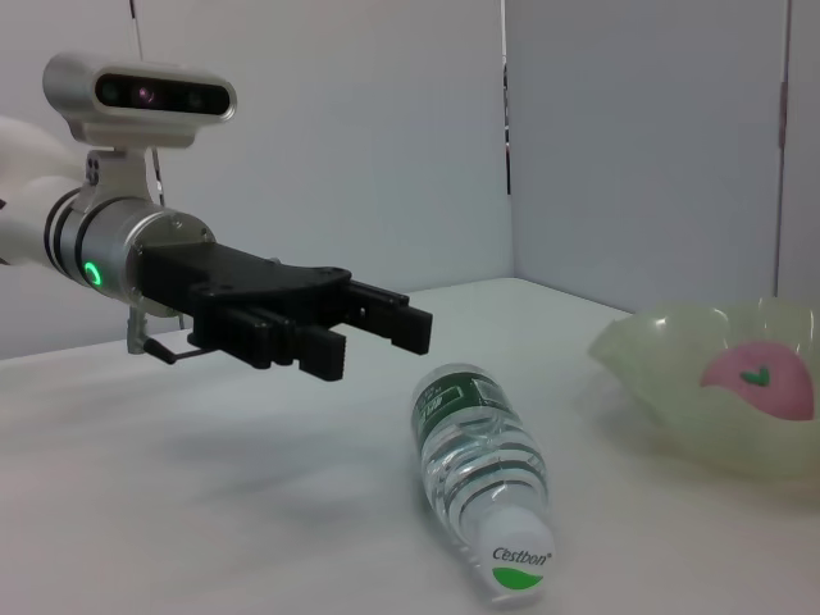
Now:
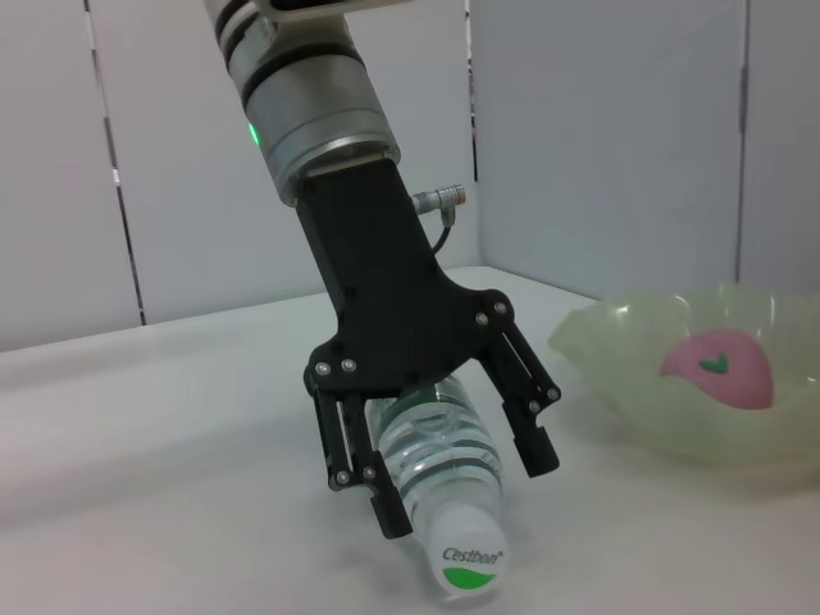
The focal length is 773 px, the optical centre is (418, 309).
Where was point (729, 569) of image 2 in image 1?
[774, 577]
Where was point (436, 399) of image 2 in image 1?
[479, 403]
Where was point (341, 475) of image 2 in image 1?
moved
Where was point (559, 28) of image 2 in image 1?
[597, 43]
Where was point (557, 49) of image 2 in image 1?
[595, 63]
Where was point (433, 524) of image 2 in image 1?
[482, 525]
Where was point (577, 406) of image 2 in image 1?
[614, 416]
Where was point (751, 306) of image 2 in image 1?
[790, 320]
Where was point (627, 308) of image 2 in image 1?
[665, 320]
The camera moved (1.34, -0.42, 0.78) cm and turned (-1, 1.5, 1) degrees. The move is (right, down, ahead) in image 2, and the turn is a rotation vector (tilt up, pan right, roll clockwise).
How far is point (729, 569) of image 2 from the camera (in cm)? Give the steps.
Match in image 1: (774, 577)
Lens distortion: small
Without the rotation = (774, 577) rotated by (1, -1.5, -1) degrees = (752, 553)
Parallax in x = 752 - 729 = 23 px
Pixels from centre = 752 - 418 = 334 px
Depth = (focal length * move right - pixels from centre * move ahead) / parallax = (773 * 1.34 - 334 * 0.78) / 23 = (1035.82 - 260.52) / 23 = 775.3 / 23 = 33.7 cm
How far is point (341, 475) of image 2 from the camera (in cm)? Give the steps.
Match in image 1: it moved, so can't triangulate
Depth by eye ~ 29.6 cm
